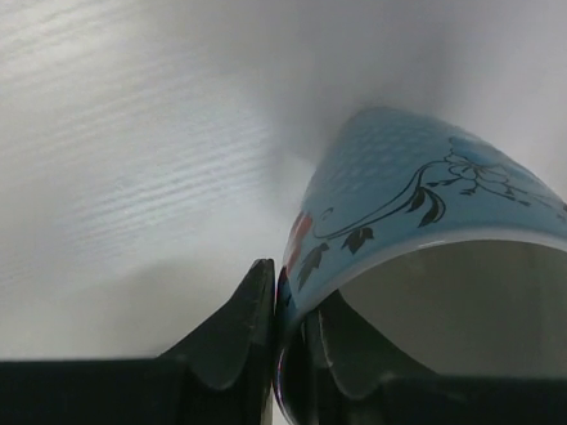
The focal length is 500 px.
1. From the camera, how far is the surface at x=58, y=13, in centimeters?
roughly 16.5 cm
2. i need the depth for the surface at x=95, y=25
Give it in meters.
roughly 0.169 m
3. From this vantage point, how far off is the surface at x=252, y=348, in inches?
roughly 3.3 in
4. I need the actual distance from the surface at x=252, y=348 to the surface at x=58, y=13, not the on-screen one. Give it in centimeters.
roughly 13.9 cm
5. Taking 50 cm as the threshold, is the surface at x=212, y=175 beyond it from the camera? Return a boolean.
false
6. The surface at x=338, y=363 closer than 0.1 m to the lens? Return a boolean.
true
